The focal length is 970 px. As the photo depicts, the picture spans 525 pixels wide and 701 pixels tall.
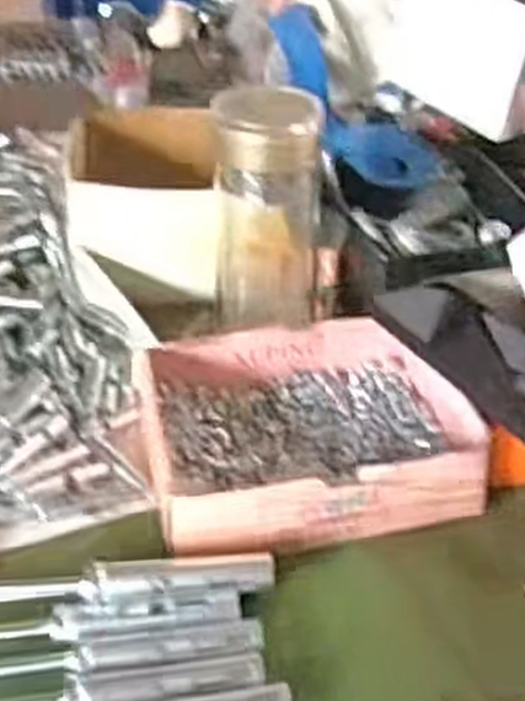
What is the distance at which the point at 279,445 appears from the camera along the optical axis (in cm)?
58.0

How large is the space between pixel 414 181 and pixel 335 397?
0.640 ft

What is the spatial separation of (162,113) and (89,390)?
0.832ft

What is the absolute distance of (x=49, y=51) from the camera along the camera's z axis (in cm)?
106.3

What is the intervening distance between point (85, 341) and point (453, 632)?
1.003 feet

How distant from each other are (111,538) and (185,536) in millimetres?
49

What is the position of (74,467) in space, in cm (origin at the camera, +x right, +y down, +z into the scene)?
(-10.6, 6.6, 56.1)

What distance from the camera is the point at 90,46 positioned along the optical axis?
3.457 feet

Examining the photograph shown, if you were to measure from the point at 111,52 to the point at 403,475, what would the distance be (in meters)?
0.678

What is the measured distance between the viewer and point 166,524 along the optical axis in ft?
1.628

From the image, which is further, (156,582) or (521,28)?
(521,28)

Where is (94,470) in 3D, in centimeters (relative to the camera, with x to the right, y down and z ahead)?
(-9.5, 6.7, 56.2)

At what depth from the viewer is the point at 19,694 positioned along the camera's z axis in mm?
450

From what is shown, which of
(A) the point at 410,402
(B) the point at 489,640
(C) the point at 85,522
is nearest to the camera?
(B) the point at 489,640

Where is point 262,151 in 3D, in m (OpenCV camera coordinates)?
(0.000, -0.115, 0.553)

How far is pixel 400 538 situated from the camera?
533mm

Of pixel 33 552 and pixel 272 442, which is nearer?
pixel 33 552

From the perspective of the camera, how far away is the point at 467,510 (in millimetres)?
529

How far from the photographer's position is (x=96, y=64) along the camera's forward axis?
3.356 feet

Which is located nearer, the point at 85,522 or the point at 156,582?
the point at 156,582

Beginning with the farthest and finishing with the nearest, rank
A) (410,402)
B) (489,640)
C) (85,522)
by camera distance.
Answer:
(410,402) > (85,522) > (489,640)

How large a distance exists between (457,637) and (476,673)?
0.021 m

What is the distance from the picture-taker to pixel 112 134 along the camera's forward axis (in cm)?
74.8
